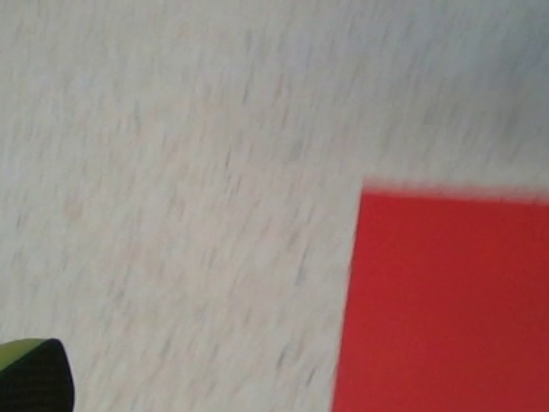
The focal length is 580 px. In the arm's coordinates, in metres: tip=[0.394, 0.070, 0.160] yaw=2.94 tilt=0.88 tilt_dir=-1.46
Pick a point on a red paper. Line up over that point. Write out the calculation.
Red paper: pixel (491, 310)
Going straight down, the gripper lands at: (476, 368)
Gap right in the picture ≈ 0.008 m
Gap up in the picture ≈ 0.022 m
Picture right, in the arm's axes = (cos(yaw), sin(yaw)) = (cos(2.94), sin(2.94)) = (-0.980, 0.200)
Picture up, in the arm's axes = (-sin(yaw), cos(yaw)) = (-0.200, -0.980)
Move = gap right × picture right + gap up × picture up = 0.008 × (-0.980, 0.200) + 0.022 × (-0.200, -0.980) = (-0.012, -0.020) m
Target = tip + move = (0.394, 0.070) + (-0.012, -0.020) = (0.382, 0.050) m
Distance to move = √((-0.012)² + (-0.020)²) = 0.023 m
Lined up before moving (within 0.02 m)? 0.023 ≥ 0.02, so no
